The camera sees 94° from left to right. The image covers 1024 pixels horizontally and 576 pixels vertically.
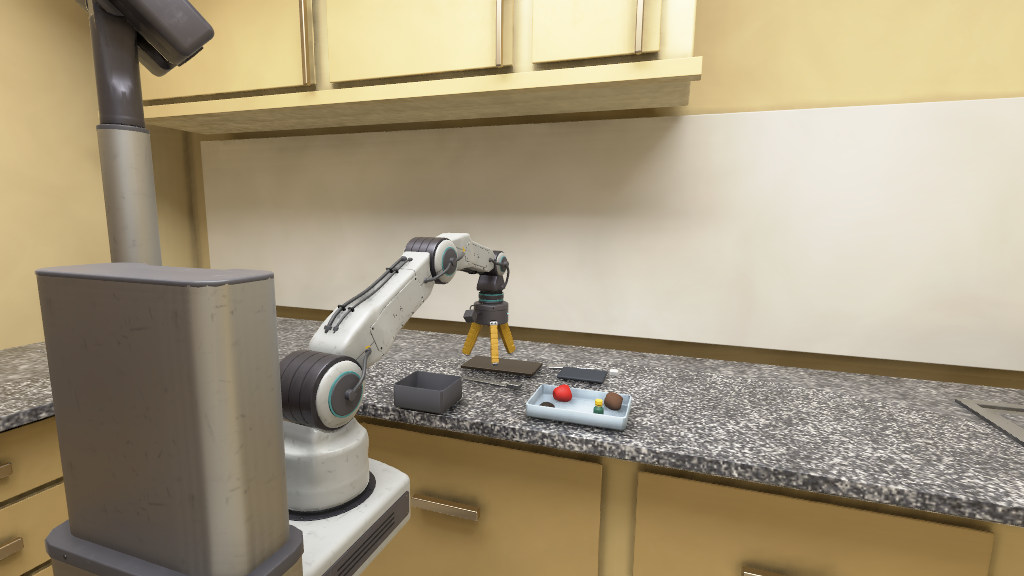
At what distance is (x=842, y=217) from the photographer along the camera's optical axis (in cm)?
140.6

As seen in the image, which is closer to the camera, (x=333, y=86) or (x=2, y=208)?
(x=333, y=86)

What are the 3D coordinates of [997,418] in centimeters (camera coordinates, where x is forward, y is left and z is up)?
(107.5, -109.2, -29.3)

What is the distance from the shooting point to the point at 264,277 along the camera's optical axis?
0.45 meters

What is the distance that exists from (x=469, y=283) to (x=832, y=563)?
1314 mm

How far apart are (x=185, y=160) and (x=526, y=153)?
172.1cm

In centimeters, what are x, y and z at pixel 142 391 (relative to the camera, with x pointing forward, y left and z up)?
(43.8, 33.8, -9.5)

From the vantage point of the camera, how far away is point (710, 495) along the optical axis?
980 mm

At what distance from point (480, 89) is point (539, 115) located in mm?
511

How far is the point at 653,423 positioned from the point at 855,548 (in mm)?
418

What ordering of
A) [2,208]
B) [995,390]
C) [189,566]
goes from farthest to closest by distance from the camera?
1. [2,208]
2. [995,390]
3. [189,566]

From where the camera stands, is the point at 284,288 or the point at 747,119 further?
the point at 284,288

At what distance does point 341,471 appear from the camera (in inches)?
26.58

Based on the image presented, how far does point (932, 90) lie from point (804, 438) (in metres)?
1.11

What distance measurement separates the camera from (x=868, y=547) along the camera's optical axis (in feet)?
2.95

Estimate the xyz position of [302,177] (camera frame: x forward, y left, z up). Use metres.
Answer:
(2.010, 0.881, 0.465)

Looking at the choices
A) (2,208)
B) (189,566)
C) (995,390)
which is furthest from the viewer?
(2,208)

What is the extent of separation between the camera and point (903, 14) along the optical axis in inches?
53.25

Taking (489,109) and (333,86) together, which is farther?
(489,109)

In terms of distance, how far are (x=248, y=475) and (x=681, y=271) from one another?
1401 millimetres

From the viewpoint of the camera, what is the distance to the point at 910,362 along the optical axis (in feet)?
4.78

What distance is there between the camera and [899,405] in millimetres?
1171

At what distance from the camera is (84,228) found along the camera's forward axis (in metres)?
1.91
